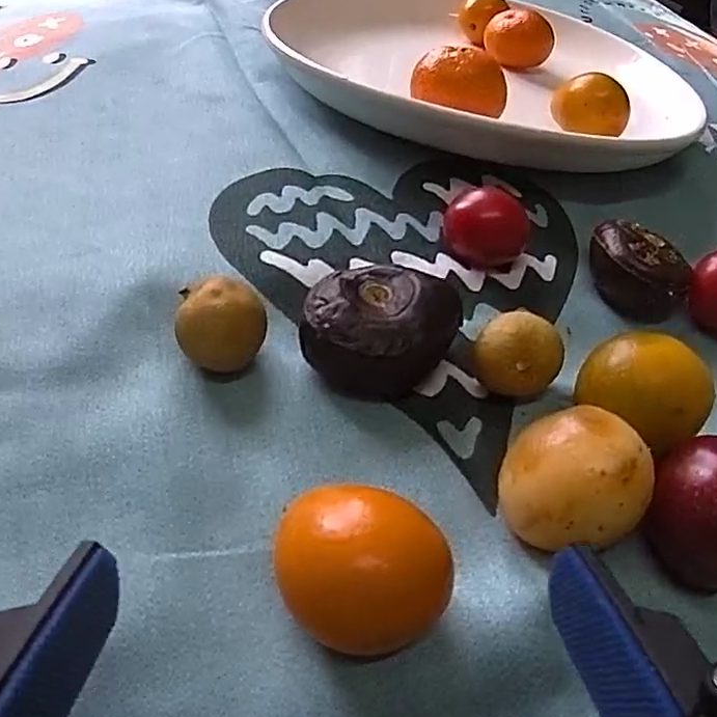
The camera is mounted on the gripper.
What is the Euclidean distance between the white plate located at (352, 42) and the orange fruit located at (363, 567), in meters? Just the number.
0.339
Wider than 0.02 metres? I mean the orange fruit located at (363, 567). Reply YES or NO.
YES
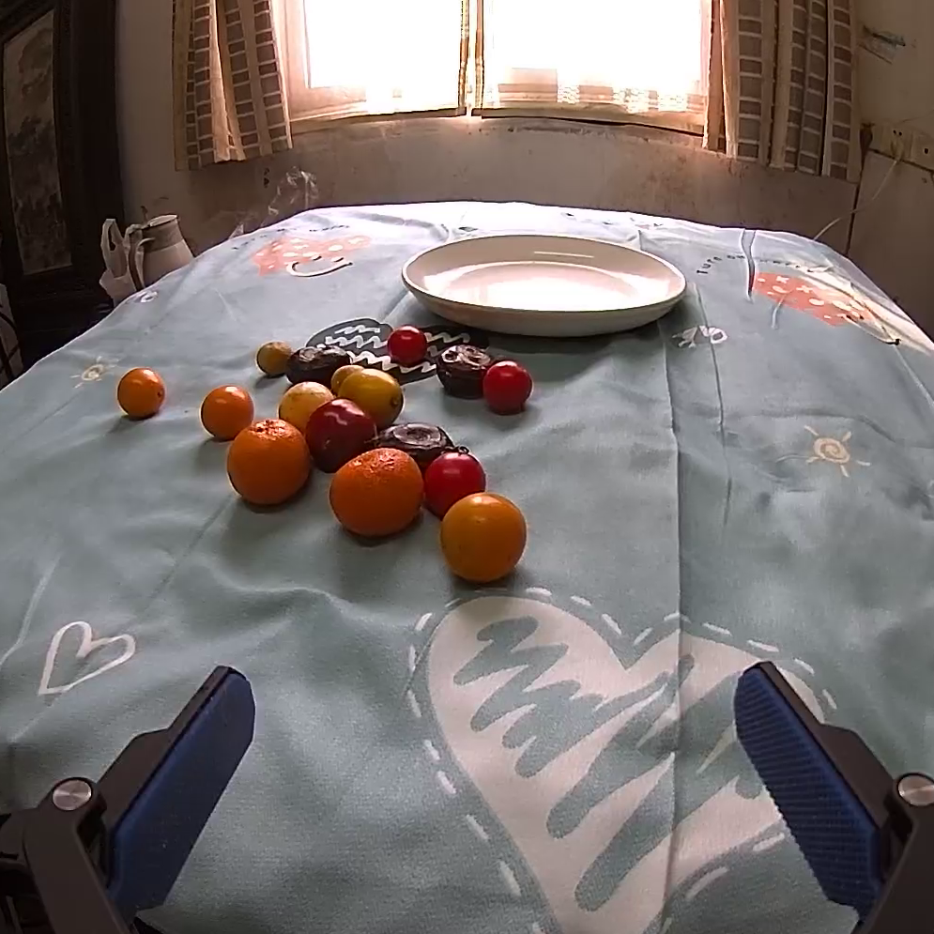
What is the Euclidean distance between the white plate located at (507, 284) and the smaller orange fruit located at (376, 488), in meters? Just the number.
0.346
Wider than 0.03 metres? I mean the smaller orange fruit located at (376, 488). Reply YES or NO.
YES
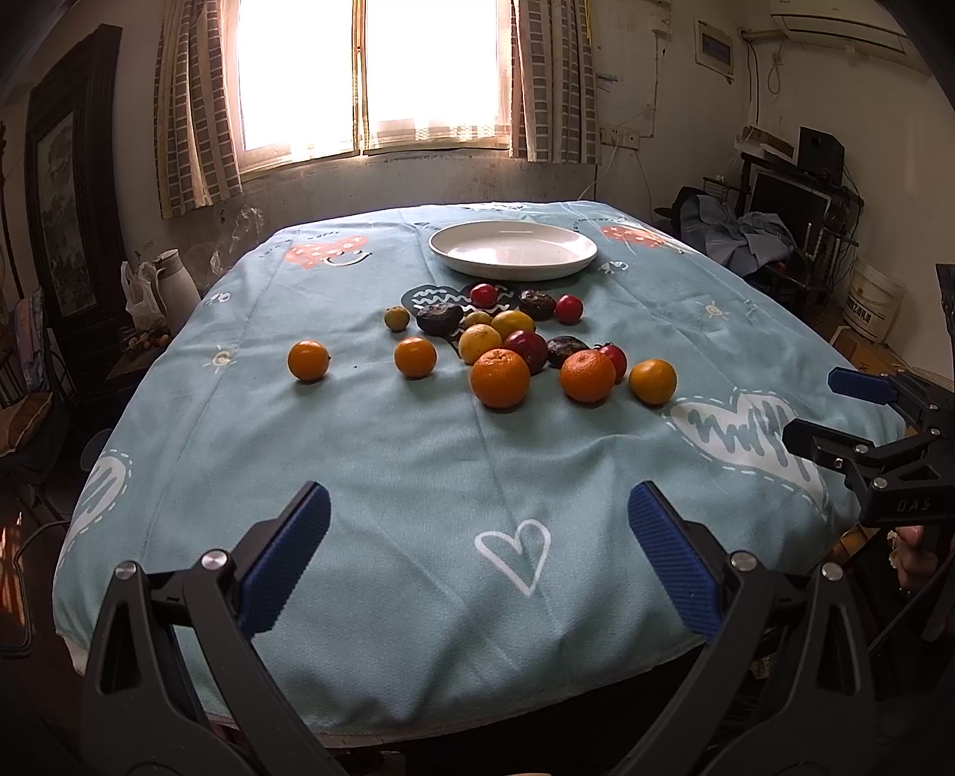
What is the Euclidean distance between the white plate located at (518, 252) and the smaller orange fruit located at (416, 357), in meters? Just the number.
0.335
